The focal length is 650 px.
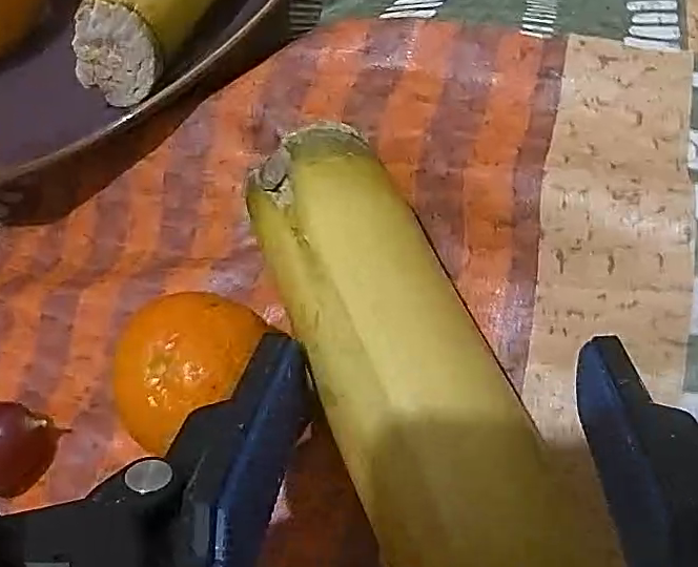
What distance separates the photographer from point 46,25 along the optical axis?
23.4 cm

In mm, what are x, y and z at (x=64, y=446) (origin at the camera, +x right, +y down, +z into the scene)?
(-71, 42, 147)

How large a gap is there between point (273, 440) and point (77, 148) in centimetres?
11.0

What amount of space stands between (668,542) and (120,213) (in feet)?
0.519

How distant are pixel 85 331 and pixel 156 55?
0.253ft

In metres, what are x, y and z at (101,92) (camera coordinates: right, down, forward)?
(-0.082, -0.059, 0.195)

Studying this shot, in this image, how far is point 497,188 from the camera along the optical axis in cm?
13.7

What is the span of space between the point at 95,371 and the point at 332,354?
7.5cm

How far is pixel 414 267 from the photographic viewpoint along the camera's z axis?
4.68 inches

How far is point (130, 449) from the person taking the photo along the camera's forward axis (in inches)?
5.62

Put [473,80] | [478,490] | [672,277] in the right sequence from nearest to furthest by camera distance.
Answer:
[478,490] < [672,277] < [473,80]

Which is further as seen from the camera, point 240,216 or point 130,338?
point 240,216

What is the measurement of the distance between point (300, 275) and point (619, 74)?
9.9 centimetres

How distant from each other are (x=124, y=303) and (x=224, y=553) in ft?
0.332

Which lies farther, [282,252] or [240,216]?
[240,216]

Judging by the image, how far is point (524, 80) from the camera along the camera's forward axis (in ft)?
0.516

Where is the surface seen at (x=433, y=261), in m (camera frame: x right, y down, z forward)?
(0.016, -0.004, 0.123)

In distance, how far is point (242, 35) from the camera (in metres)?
0.169

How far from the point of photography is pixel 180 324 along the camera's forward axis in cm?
12.8

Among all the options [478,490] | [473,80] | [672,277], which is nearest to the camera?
[478,490]

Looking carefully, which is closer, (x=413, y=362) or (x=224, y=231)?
(x=413, y=362)

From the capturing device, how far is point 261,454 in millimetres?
92

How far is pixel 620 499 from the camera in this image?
82 mm
